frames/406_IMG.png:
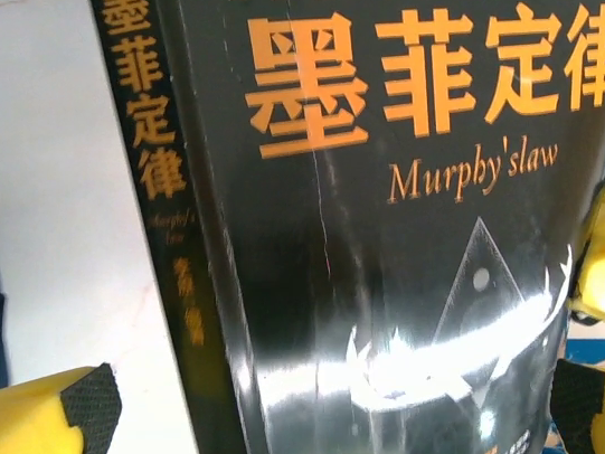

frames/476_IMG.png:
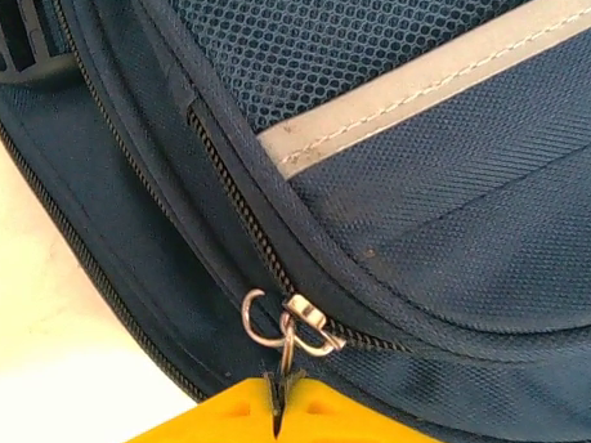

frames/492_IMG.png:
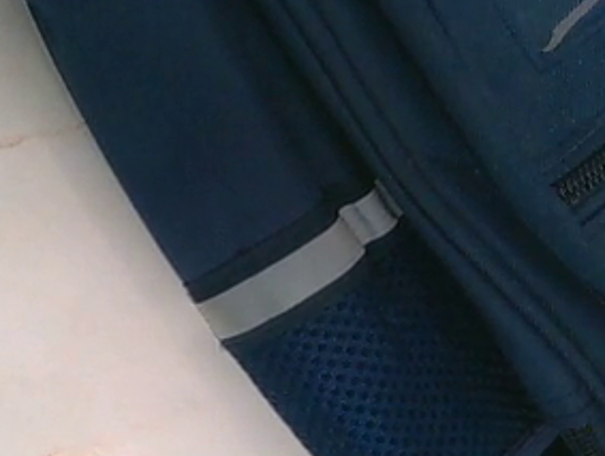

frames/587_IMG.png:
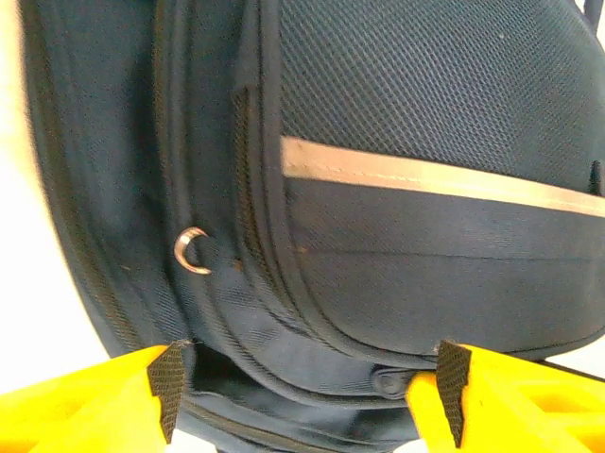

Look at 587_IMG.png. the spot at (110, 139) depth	0.116 m.
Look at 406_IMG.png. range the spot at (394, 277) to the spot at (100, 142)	0.295 m.
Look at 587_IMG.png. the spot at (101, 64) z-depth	0.111 m.
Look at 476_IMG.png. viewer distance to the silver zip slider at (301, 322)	0.099 m.
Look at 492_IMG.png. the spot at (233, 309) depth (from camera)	0.180 m.
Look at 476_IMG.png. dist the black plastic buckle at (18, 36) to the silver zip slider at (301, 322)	0.117 m.
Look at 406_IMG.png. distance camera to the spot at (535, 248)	0.120 m.
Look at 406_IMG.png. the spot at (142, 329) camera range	0.343 m.
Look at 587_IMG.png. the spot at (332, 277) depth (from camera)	0.116 m.
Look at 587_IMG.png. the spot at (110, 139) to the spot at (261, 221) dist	0.055 m.
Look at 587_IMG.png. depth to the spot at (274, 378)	0.136 m.
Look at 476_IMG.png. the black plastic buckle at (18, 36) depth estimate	0.141 m.
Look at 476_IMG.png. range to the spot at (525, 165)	0.093 m.
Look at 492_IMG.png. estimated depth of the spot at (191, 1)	0.171 m.
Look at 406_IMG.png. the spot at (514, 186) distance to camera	0.109 m.
